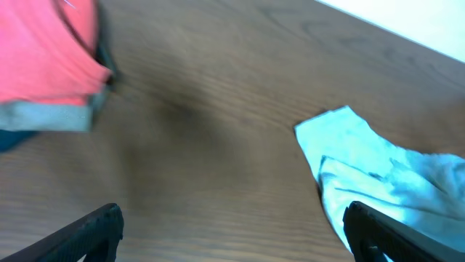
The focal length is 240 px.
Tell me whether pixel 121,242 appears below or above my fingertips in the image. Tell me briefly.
Pixel 121,242 appears below the fingertips in the image.
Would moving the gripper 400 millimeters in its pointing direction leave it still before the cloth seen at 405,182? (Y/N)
N
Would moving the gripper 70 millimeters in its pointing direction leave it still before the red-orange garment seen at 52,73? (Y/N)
Y
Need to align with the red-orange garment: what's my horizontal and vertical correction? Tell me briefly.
Roughly 147 millimeters to the left and 31 millimeters up.
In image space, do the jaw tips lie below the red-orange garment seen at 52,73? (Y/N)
Y.
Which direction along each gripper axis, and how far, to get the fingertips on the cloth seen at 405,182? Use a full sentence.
Go 302 millimeters to the right, 190 millimeters down and 262 millimeters forward.
